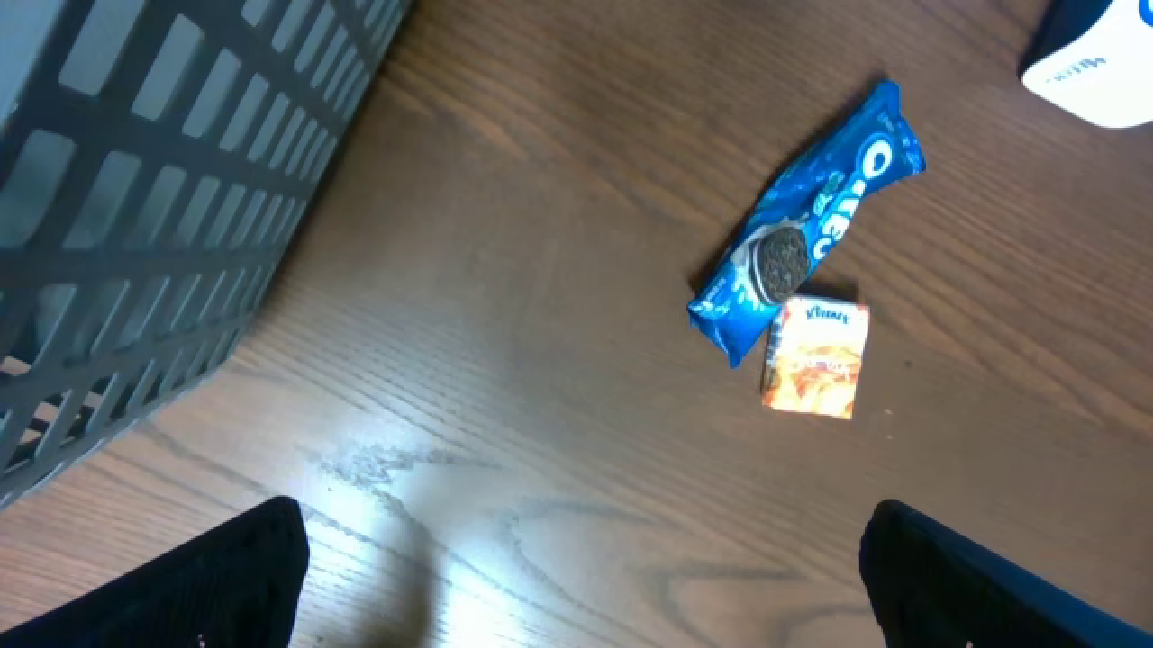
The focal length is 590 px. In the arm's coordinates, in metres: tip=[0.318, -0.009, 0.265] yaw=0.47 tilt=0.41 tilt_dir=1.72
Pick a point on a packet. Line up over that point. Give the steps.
Packet: pixel (871, 155)
Going straight down, the gripper lands at: (519, 350)
Error right in the image ≈ 0.201 m
Error up in the image ≈ 0.118 m
Image right, in the arm's axes = (cos(yaw), sin(yaw)) = (cos(0.47), sin(0.47)) = (0.892, 0.453)
Image up, in the arm's axes = (-sin(yaw), cos(yaw)) = (-0.453, 0.892)
Move = error right * image right + error up * image up = 0.201 * (0.892, 0.453) + 0.118 * (-0.453, 0.892) = (0.126, 0.196) m
New position = tip + move = (0.318, -0.009) + (0.126, 0.196) = (0.444, 0.187) m
Distance to move = sqrt(0.126^2 + 0.196^2) = 0.233 m
Lined up already (within 0.02 m)? 0.233 >= 0.02, so no
